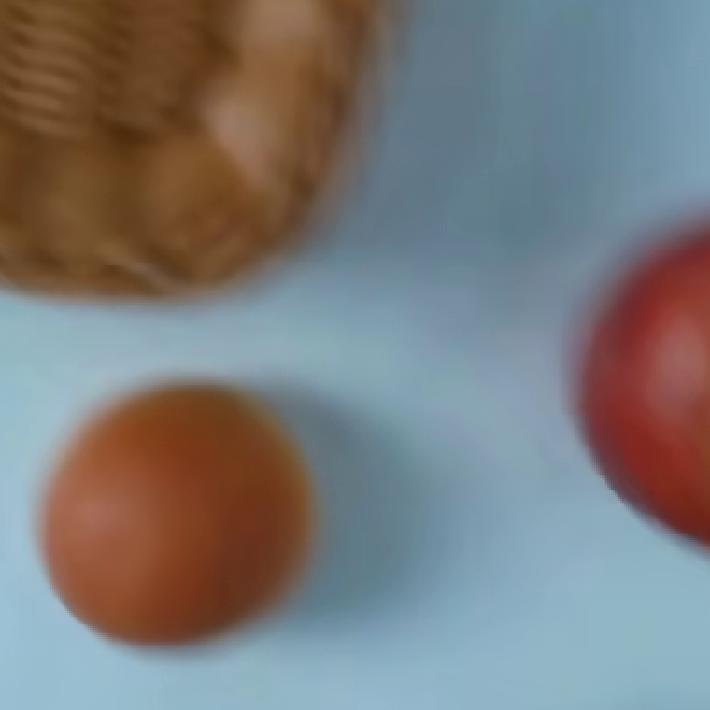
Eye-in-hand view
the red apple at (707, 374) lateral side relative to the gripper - Right.
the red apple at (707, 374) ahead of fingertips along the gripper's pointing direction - 9.6 cm.
